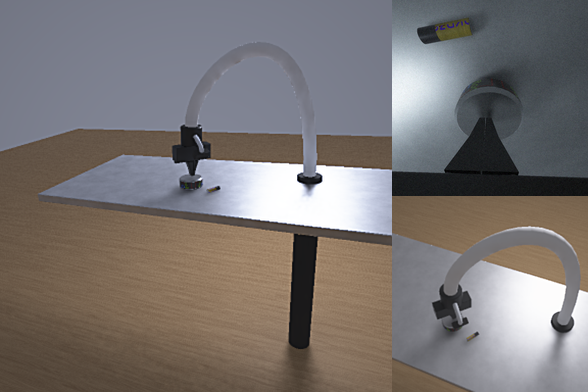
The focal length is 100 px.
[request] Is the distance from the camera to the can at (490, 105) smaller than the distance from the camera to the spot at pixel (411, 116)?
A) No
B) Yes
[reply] B)
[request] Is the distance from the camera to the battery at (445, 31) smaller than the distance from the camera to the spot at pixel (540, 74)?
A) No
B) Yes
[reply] B)
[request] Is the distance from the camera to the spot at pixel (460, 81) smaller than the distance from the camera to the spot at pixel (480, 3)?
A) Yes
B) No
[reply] B)
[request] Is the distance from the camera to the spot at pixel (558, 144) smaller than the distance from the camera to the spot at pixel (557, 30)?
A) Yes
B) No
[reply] B)
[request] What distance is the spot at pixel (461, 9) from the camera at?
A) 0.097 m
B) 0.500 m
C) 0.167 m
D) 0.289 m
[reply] A)
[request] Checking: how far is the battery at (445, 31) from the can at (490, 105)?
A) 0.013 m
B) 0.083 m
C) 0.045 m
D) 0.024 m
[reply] B)
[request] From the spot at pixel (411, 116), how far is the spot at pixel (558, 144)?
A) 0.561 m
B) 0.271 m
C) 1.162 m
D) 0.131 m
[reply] B)
